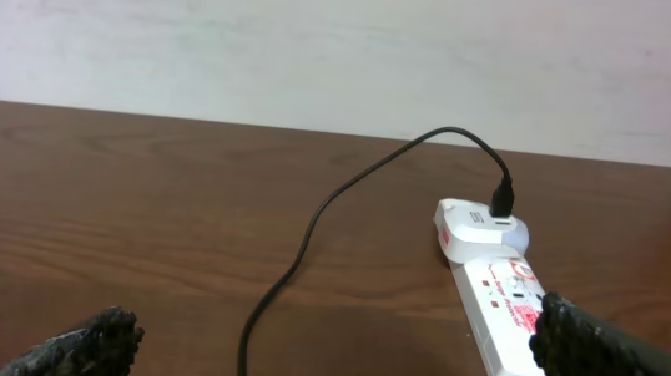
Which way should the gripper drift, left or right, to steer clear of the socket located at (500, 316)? Left.
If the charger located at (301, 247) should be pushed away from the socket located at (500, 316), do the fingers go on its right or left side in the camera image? Right.
